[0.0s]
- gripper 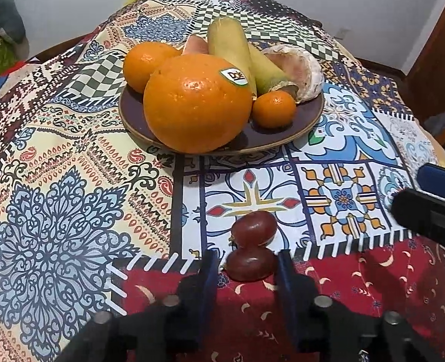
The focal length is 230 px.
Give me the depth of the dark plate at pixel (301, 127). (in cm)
17.0
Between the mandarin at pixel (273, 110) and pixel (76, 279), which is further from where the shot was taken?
mandarin at pixel (273, 110)
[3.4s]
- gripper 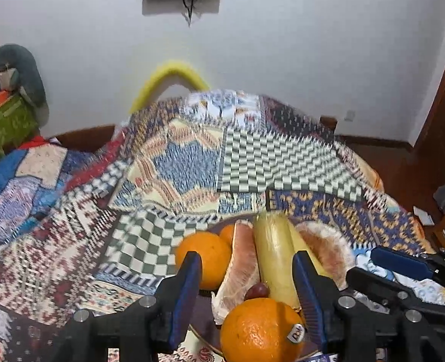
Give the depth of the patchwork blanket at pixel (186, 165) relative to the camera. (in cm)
42.2
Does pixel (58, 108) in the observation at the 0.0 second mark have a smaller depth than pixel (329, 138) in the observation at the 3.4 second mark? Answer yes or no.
Yes.
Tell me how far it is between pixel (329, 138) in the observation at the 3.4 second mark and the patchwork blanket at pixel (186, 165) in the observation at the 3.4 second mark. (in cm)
36.8
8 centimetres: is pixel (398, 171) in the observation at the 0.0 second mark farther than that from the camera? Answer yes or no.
Yes.
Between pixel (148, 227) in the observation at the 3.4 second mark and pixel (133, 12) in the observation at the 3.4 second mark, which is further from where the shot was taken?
pixel (133, 12) in the observation at the 3.4 second mark
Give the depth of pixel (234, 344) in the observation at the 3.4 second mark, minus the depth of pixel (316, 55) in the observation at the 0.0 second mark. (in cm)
-19.6
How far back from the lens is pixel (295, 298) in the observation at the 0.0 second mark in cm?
7.8
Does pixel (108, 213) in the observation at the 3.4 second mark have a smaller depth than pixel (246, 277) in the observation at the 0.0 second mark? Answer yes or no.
No.
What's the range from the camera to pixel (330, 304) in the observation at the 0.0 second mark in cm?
6.8
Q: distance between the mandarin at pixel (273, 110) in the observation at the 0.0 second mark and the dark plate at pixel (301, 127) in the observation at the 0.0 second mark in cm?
2.6
